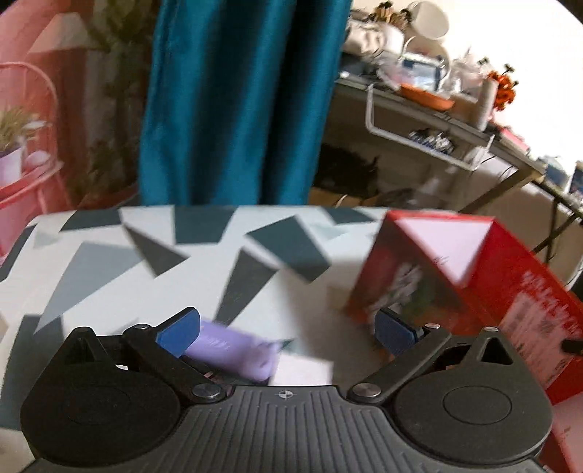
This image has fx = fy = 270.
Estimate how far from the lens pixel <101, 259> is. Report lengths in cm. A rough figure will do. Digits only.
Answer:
30
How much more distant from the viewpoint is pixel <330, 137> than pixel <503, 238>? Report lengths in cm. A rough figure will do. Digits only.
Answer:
87
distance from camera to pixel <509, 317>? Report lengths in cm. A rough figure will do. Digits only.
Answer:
28
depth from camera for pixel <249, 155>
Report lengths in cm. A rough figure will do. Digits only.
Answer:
44
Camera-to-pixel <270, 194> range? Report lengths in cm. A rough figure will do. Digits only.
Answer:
53
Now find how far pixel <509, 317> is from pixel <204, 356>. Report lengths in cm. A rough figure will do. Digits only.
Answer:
39
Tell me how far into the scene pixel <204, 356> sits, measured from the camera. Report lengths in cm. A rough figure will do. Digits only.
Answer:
21
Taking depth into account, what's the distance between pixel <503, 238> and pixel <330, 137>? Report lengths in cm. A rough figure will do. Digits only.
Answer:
100
